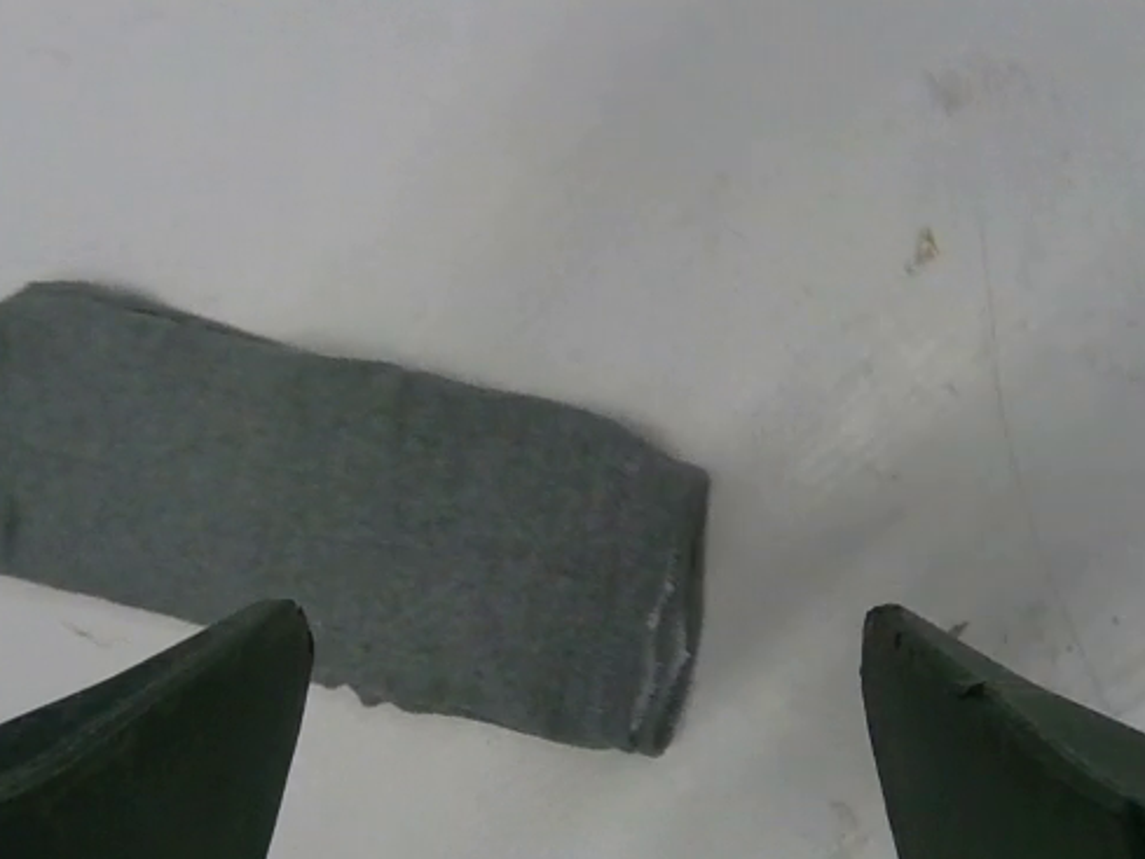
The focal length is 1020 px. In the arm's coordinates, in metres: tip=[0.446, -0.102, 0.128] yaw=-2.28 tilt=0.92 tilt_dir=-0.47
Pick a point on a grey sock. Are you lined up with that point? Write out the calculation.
Grey sock: at (183, 469)
Spot straight below the gripper: (732, 571)
Gap right in the image ≈ -0.161 m
Gap up in the image ≈ 0.026 m
Image right, in the arm's axes = (cos(yaw), sin(yaw)) = (cos(-2.28), sin(-2.28)) = (-0.651, -0.759)
Image up, in the arm's axes = (-sin(yaw), cos(yaw)) = (0.759, -0.651)
Move = gap right * image right + gap up * image up = -0.161 * (-0.651, -0.759) + 0.026 * (0.759, -0.651) = (0.125, 0.105) m
Goal = tip + move = (0.446, -0.102) + (0.125, 0.105) = (0.571, 0.003) m
Distance to move = sqrt(0.125^2 + 0.105^2) = 0.163 m
Lined up (within 0.02 m)? 0.163 >= 0.02, so no
